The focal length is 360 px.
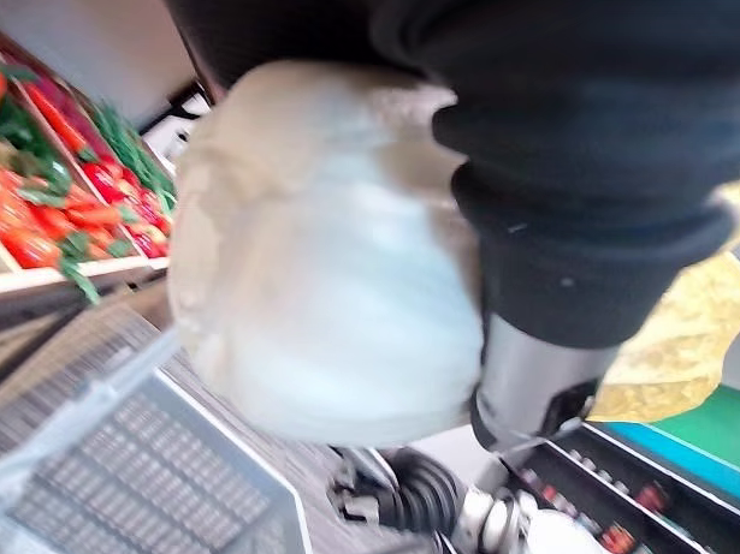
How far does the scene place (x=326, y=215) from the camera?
82 millimetres

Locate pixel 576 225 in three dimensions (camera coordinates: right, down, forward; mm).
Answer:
(34, -9, 59)

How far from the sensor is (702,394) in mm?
130

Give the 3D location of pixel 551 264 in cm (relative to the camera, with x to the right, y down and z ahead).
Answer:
(3.3, -0.2, 6.5)

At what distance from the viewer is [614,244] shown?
0.196 ft

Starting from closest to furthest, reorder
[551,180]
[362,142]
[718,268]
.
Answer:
[551,180] → [362,142] → [718,268]

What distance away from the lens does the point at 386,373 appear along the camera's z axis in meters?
0.088

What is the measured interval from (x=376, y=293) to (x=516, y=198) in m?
0.036

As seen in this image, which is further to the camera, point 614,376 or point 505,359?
point 614,376

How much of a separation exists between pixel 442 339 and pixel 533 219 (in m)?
0.036

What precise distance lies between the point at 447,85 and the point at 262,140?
0.041 metres

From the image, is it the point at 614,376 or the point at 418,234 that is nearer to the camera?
the point at 418,234

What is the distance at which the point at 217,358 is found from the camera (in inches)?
3.70

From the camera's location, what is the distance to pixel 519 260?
0.068 metres

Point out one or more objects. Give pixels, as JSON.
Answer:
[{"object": "basket", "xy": [131, 469]}]

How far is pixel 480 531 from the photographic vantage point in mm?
323

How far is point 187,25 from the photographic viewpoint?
0.246ft

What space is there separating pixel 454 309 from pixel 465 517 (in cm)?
33.1
